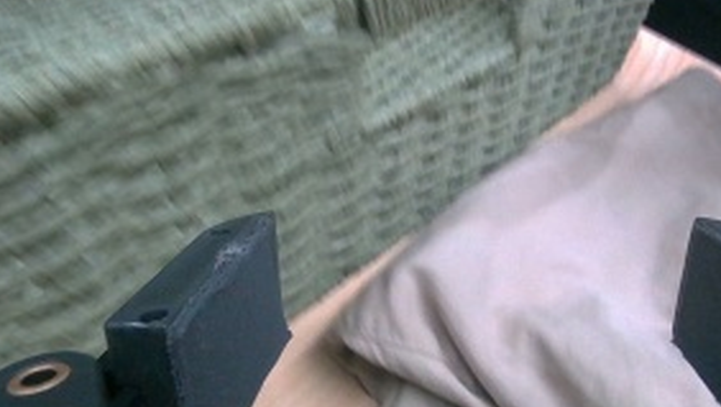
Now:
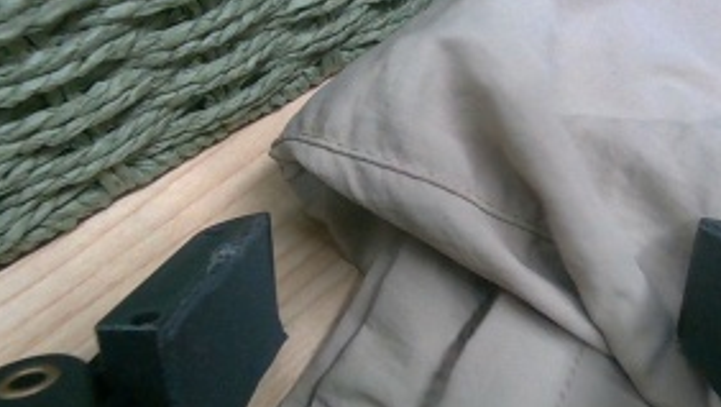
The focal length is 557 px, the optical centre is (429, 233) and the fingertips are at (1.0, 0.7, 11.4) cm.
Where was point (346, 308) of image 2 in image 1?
out of view
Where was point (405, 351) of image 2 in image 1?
out of view
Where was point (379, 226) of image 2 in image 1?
[390, 378]
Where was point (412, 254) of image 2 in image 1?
[410, 392]
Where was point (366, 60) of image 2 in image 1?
[377, 285]
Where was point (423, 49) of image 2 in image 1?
[407, 275]
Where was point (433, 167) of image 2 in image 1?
[419, 344]
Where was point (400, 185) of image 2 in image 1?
[403, 355]
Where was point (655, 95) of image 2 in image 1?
[550, 284]
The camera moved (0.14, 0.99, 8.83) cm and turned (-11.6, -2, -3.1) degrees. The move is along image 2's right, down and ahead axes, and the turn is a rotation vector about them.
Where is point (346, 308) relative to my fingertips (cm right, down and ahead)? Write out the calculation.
Same point in image 1: out of view, so can't triangulate
Depth by eye ≈ 11.3 cm
Right of the camera = (x − centre x) × depth ÷ focal length = (346 − 429) × 11.3 ÷ 557 = -1.7 cm
Down from the camera = (y − centre y) × depth ÷ focal length = (308 − 233) × 11.3 ÷ 557 = 1.5 cm
From the fingertips = (right, down, depth) − fingertips = (-1.7, 1.5, 11.3) − (1.0, 0.7, 11.4) = (-2.7, 0.8, -0.1) cm
Would the fingertips close on that exact spot? maybe
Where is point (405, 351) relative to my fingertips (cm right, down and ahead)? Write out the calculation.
Same point in image 1: out of view, so can't triangulate
Depth by eye ≈ 10.7 cm
Right of the camera = (x − centre x) × depth ÷ focal length = (405 − 429) × 10.7 ÷ 557 = -0.5 cm
Down from the camera = (y − centre y) × depth ÷ focal length = (351 − 233) × 10.7 ÷ 557 = 2.3 cm
From the fingertips = (right, down, depth) − fingertips = (-0.5, 2.3, 10.7) − (1.0, 0.7, 11.4) = (-1.5, 1.6, -0.7) cm
Would the fingertips close on that exact spot? maybe
